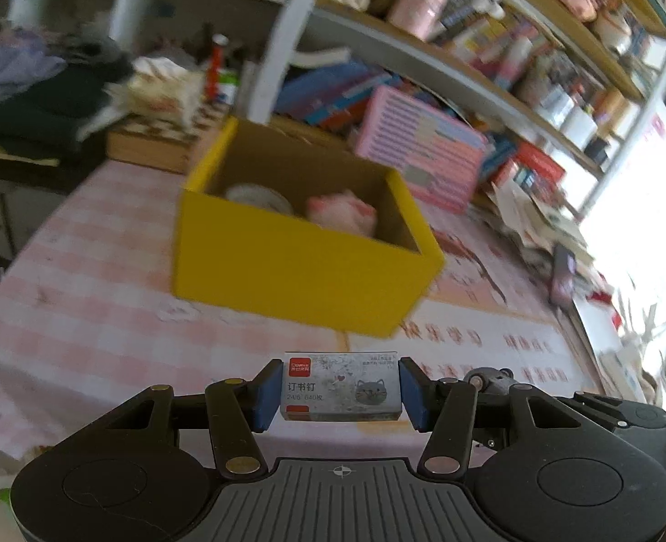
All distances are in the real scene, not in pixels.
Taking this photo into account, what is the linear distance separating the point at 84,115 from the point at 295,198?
378 millimetres

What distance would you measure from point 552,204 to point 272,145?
33.55 inches

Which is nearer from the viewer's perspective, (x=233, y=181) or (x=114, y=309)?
(x=114, y=309)

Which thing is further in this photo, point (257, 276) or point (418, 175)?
point (418, 175)

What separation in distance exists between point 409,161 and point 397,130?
0.075 meters

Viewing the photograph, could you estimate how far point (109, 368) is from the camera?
0.224 m

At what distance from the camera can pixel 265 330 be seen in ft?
1.051

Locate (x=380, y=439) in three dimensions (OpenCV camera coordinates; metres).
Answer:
(0.042, 0.150, 0.276)

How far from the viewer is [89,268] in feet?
0.926

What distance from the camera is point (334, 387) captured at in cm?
13.0

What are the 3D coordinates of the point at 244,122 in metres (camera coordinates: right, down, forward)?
(-0.114, -0.191, 0.400)

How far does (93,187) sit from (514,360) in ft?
2.126

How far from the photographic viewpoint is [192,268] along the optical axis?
0.283 metres

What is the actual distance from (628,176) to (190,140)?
1697 millimetres

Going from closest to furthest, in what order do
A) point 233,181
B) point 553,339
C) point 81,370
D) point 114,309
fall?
point 81,370 < point 114,309 < point 233,181 < point 553,339

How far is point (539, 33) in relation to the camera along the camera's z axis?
0.574 meters

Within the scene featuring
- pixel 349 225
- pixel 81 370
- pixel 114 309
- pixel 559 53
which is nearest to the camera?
pixel 81 370

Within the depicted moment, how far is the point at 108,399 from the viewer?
0.206m

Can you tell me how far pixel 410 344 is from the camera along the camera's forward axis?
1.255ft

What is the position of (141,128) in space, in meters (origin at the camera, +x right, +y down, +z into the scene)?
(-0.300, -0.224, 0.437)

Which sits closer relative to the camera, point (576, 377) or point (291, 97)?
point (576, 377)

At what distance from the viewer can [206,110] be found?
0.576 meters

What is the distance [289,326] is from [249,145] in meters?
0.245
